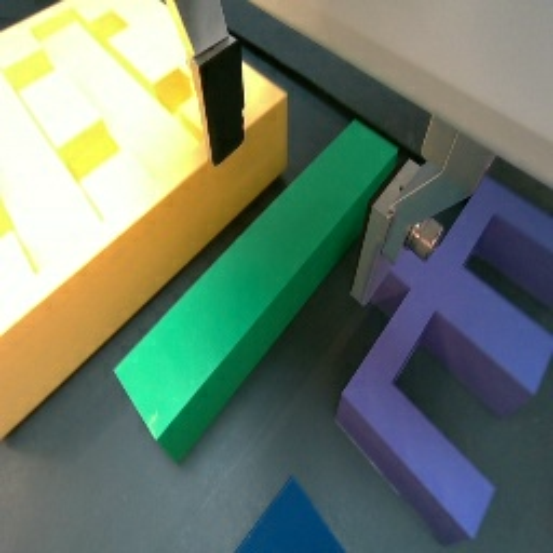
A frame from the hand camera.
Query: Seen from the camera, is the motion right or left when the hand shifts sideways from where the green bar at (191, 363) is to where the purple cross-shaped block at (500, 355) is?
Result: Right
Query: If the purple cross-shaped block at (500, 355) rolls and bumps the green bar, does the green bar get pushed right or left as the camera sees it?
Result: Left
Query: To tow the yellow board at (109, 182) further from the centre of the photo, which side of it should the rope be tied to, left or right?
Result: Left
